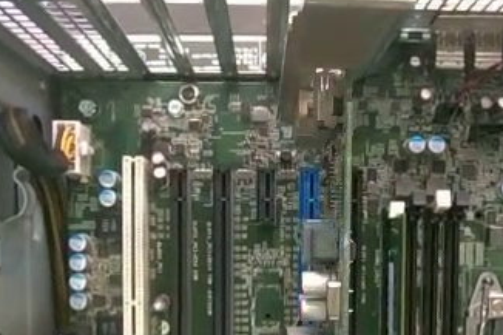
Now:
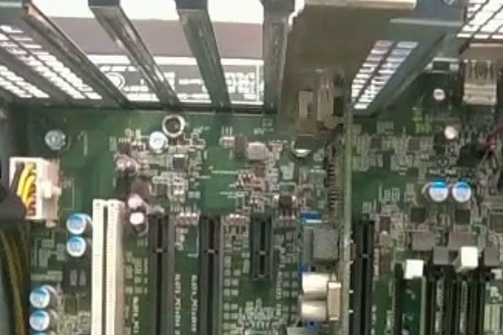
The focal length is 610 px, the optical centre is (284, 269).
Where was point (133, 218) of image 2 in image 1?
[156, 172]
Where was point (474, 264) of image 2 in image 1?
[448, 205]
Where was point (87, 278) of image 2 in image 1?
[117, 225]
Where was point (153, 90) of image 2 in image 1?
[172, 62]
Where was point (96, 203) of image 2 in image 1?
[125, 159]
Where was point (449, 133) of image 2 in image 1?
[425, 95]
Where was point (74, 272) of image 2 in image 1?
[106, 220]
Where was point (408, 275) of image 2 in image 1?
[391, 215]
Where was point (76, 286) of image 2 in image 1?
[107, 232]
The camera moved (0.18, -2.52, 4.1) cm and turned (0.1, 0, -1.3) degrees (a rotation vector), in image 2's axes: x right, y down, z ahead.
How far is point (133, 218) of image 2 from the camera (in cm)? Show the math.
Match in image 1: (156, 172)
Lens distortion: small
Corrected for the turn = (156, 172) rotated by (-0.1, 0, 1.3) degrees = (158, 170)
Disparity in y = 170 − 218 = -48 px
Pixels from centre = 170 − 269 = -99 px
Depth = (focal length × move down − pixels from centre × move ahead) / disparity = (610 × (-2.52) − (-99) × 4.1) / (-48) = (-1537.2 − (-405.9)) / (-48) = -1131.3 / (-48) = 23.6 cm
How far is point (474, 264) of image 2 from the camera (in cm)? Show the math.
Match in image 1: (448, 205)
Lens distortion: small
Corrected for the turn = (448, 205) rotated by (-0.1, 0, 1.3) degrees = (449, 210)
Disparity in y = 210 − 264 = -54 px
Pixels from centre = 210 − 269 = -59 px
Depth = (focal length × move down − pixels from centre × move ahead) / disparity = (610 × (-2.52) − (-59) × 4.1) / (-54) = (-1537.2 − (-241.9)) / (-54) = -1295.3 / (-54) = 24.0 cm
